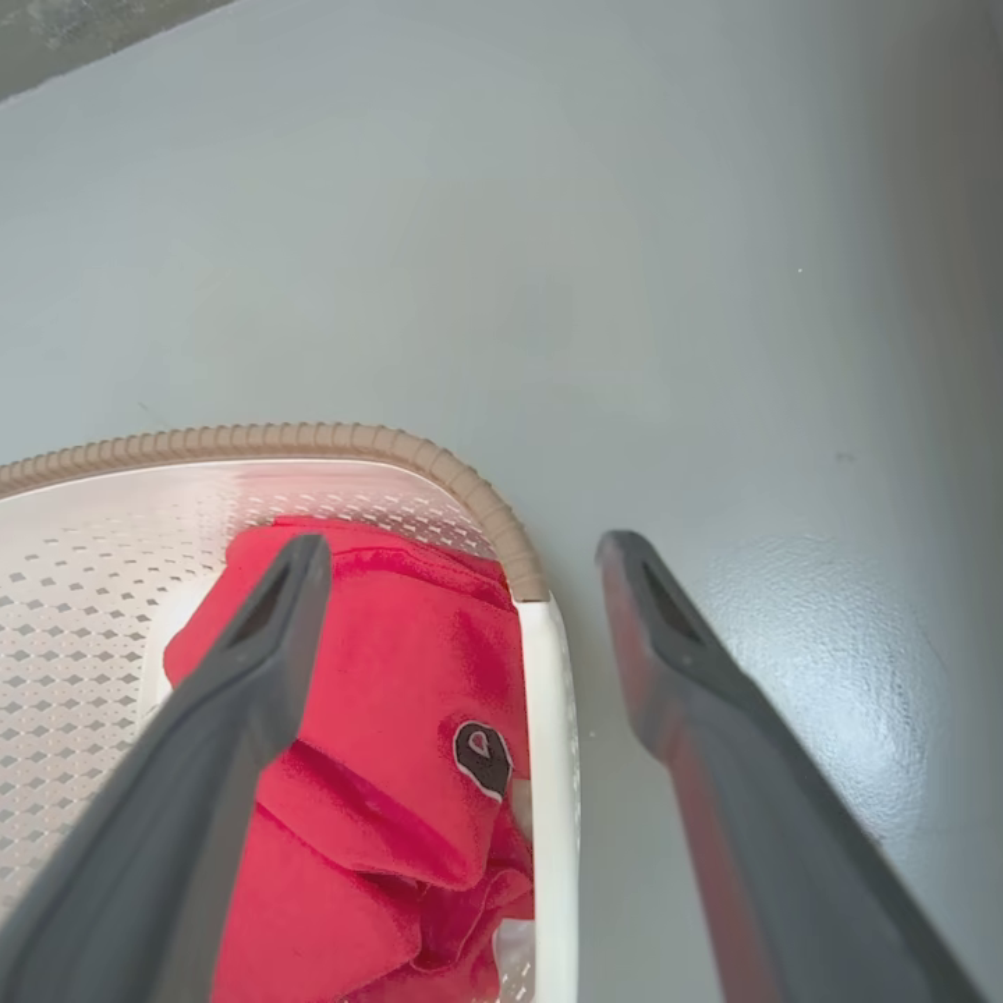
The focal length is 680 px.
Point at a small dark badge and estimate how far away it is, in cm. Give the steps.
Position in the image: (484, 754)
Opposite edges: (457, 731), (509, 779)
Apparent size = sqrt((509 - 457)^2 + (779 - 731)^2) = 71 px
Real size ≈ 2.4 cm
Depth = focal length * real size / apparent size = 680 * 2.4 / 71 = 23.0 cm
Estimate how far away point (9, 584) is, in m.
0.30
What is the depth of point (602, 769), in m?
0.29
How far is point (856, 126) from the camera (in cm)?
30.4
